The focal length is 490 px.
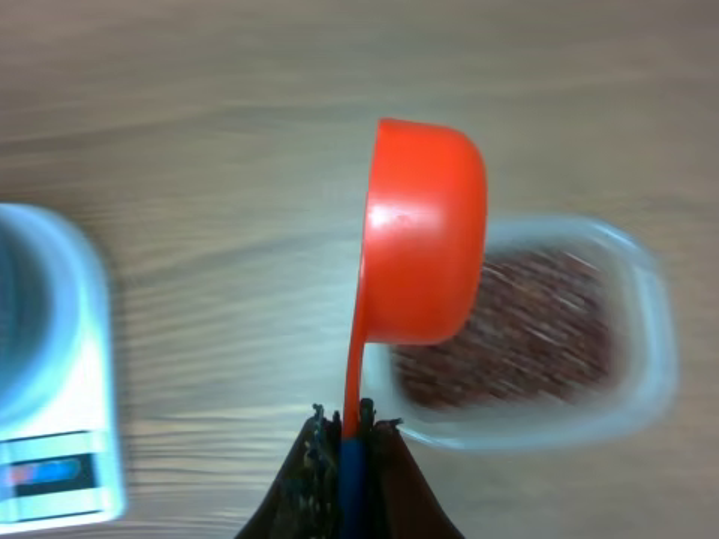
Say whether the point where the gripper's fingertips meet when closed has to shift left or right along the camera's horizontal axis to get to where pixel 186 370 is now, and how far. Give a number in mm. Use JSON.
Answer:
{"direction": "left", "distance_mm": 123}

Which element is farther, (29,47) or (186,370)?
(29,47)

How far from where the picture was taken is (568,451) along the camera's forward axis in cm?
32.2

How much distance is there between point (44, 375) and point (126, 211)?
12.4cm

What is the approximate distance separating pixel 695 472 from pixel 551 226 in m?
0.187

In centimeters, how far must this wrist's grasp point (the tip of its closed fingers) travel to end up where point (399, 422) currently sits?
22.0

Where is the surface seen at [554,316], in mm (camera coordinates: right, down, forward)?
(125, 30, 308)

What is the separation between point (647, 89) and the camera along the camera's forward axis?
0.345 m

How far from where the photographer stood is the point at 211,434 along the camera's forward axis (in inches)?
13.29

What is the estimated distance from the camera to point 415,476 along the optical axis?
0.069 meters

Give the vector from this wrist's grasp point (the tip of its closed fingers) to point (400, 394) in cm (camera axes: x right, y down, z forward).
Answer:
(2.7, 5.1, 23.6)

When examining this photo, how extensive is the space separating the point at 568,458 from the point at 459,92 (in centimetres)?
26.7

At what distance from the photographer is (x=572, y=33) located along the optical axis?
35.3cm

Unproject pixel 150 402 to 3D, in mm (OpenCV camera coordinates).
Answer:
(-147, 93, 342)

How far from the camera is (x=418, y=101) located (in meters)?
0.355

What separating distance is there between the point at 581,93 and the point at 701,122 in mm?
86

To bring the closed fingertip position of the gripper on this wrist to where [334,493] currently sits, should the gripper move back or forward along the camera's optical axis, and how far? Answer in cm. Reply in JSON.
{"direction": "back", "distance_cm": 2.7}

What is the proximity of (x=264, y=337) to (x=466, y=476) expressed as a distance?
16.7 centimetres

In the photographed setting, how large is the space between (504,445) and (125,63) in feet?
1.294

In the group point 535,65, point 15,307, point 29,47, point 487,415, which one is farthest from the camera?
point 29,47

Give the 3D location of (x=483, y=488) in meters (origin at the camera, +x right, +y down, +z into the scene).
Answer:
(0.083, 0.147, 0.323)

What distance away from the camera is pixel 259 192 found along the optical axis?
0.354m

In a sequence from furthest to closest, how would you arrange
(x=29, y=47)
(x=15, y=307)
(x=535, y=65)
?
(x=29, y=47)
(x=535, y=65)
(x=15, y=307)

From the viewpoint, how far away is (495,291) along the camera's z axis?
309 mm

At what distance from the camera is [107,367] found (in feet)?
1.082

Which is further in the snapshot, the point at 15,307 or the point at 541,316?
the point at 541,316

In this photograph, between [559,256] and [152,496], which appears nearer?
[559,256]
